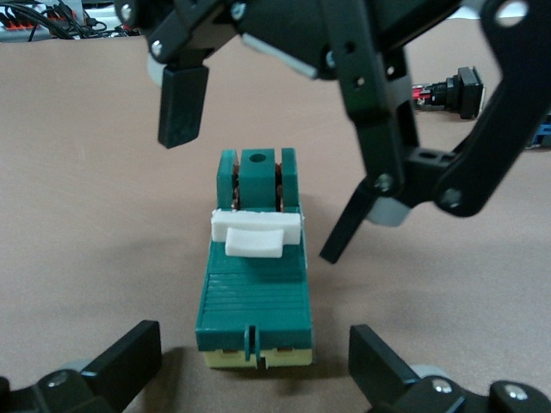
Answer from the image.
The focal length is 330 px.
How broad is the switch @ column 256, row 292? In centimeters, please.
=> 4.3 cm
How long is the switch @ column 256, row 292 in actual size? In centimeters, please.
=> 10.9 cm
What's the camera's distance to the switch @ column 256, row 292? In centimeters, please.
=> 13.3 cm
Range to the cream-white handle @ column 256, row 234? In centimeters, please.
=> 13.7 cm
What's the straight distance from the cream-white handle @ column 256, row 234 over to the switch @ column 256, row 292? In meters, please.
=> 0.023 m
